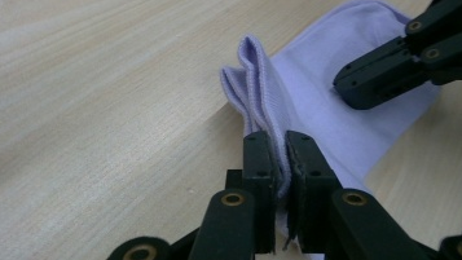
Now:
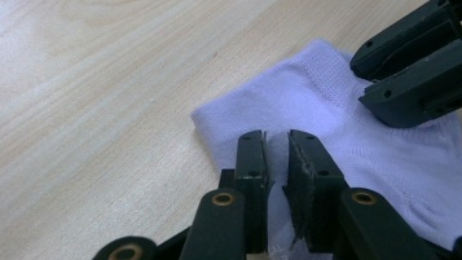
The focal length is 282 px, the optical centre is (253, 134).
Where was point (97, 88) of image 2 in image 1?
[132, 19]
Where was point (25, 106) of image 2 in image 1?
[68, 23]
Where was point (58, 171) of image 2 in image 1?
[102, 77]
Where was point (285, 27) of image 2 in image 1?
[281, 0]
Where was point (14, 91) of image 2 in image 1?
[58, 9]
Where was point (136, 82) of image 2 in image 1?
[165, 19]
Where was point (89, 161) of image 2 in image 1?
[128, 73]
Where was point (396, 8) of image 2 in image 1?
[361, 1]
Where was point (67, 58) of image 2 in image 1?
out of view
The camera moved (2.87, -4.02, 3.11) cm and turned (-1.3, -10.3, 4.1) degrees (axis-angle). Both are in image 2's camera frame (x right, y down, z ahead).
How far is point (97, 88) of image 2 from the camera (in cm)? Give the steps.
Match in image 1: (132, 19)
Lens distortion: small
Corrected for the turn = (132, 19) rotated by (1.3, 10.3, -4.1) degrees = (180, 25)
Shift in x = 180 - 97 = 83 px
Pixels from centre = 180 - 253 = -73 px
Depth = (focal length * move right - pixels from centre * move ahead) / shift = (282 * 2.87 - (-73) * 3.11) / 83 = (809.34 - (-227.03)) / 83 = 1036.37 / 83 = 12.5 cm
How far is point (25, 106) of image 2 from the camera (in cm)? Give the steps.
Match in image 1: (68, 23)
Lens distortion: small
Corrected for the turn = (68, 23) rotated by (1.3, 10.3, -4.1) degrees = (126, 37)
Shift in x = 126 - 25 = 101 px
Pixels from centre = 126 - 253 = -127 px
Depth = (focal length * move right - pixels from centre * move ahead) / shift = (282 * 2.87 - (-127) * 3.11) / 101 = (809.34 - (-394.97)) / 101 = 1204.31 / 101 = 11.9 cm
